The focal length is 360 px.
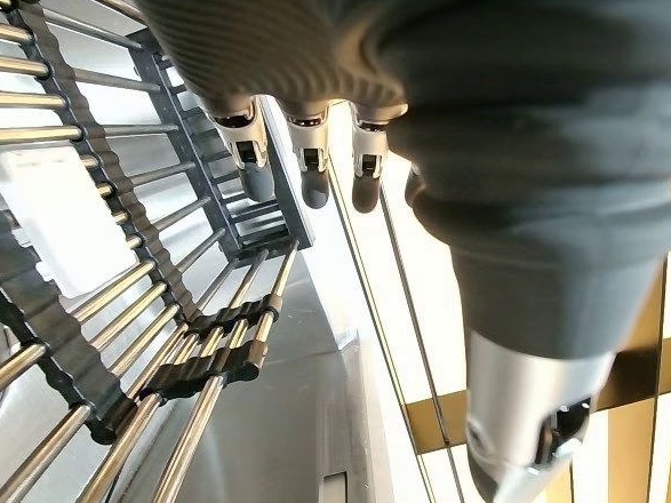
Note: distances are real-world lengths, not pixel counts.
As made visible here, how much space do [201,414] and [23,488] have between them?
0.190ft

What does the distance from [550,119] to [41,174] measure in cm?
17.5

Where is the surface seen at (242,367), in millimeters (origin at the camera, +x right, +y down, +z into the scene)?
(-44, 55, 167)

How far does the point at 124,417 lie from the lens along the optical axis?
0.160 metres

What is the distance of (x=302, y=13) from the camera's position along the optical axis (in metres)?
0.065

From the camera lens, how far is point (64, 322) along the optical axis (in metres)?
0.146

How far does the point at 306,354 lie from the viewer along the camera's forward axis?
0.394m

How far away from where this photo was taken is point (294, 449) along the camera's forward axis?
0.990 feet

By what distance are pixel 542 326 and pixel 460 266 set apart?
0.055 ft

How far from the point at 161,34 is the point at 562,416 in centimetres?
11.5

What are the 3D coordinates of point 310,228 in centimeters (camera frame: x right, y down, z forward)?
(-2.3, -2.1, 33.4)

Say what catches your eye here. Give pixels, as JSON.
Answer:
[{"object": "sink rack", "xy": [104, 312]}]

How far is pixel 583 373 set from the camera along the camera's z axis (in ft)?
0.207

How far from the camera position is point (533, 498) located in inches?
3.35

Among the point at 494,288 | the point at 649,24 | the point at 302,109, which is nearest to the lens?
the point at 649,24

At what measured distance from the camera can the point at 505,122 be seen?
0.050 m

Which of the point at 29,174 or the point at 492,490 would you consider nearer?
the point at 492,490

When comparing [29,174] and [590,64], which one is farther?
[29,174]
